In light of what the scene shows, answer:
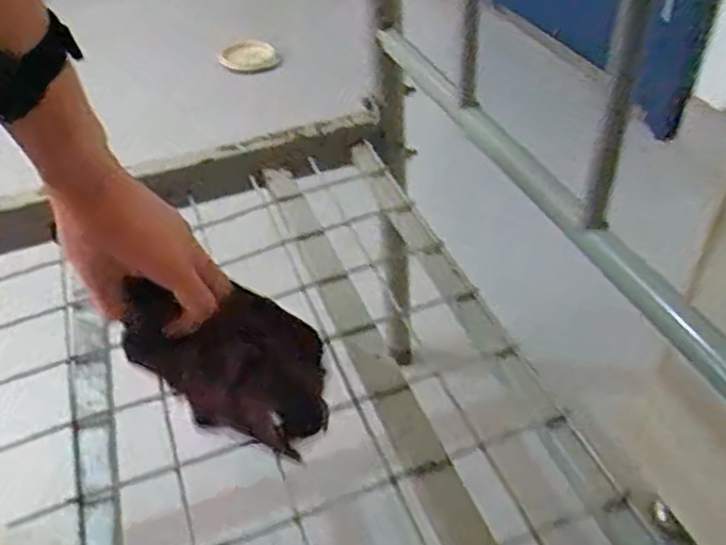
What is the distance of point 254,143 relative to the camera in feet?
2.29

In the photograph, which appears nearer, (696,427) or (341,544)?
(341,544)

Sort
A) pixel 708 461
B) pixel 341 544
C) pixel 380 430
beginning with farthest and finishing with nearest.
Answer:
pixel 708 461 > pixel 380 430 > pixel 341 544

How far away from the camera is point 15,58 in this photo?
392mm

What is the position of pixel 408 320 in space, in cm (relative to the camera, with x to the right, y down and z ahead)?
(3.5, 3.8, 53.0)

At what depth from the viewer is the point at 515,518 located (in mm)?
400

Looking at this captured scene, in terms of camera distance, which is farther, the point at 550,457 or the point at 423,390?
the point at 423,390

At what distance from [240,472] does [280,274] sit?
18.8 cm

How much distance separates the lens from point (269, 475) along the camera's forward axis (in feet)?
1.43

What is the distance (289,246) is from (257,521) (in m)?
0.26

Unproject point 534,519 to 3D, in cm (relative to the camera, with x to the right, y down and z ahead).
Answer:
(10.1, 14.5, 39.9)

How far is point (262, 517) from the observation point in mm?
417

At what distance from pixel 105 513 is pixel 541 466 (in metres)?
0.28

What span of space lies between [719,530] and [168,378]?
1.702 ft

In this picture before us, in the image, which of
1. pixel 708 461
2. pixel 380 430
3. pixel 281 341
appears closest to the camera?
pixel 380 430

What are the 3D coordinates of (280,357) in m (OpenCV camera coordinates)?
(-0.061, 0.062, 0.499)

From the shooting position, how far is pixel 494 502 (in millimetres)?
408

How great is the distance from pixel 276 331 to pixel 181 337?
70 millimetres

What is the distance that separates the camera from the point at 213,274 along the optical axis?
483mm

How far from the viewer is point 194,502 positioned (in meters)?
0.43

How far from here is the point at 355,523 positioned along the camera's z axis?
0.41 m

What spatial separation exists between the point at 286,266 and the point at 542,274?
41.7 centimetres

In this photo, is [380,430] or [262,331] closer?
[380,430]
